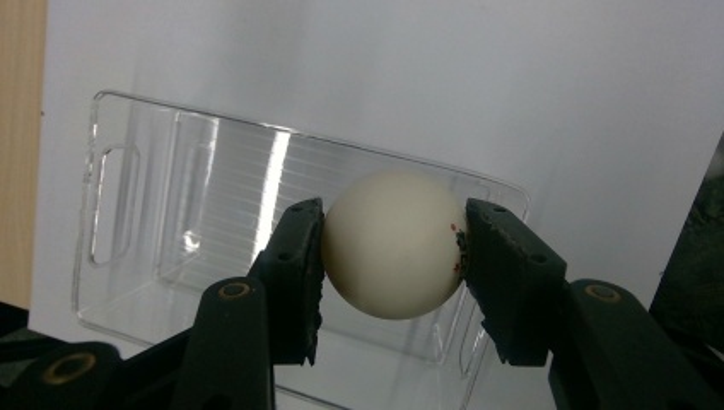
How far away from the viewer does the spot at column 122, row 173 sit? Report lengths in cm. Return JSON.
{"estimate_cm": 31.5}
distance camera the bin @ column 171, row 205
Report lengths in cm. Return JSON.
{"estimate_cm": 31.2}
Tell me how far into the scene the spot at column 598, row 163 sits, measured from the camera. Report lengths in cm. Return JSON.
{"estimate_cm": 25.9}
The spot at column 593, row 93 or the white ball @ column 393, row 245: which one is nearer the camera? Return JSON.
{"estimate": "white ball @ column 393, row 245"}
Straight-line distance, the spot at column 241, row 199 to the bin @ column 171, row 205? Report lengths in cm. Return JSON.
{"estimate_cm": 6.4}
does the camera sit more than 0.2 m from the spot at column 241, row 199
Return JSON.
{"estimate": true}
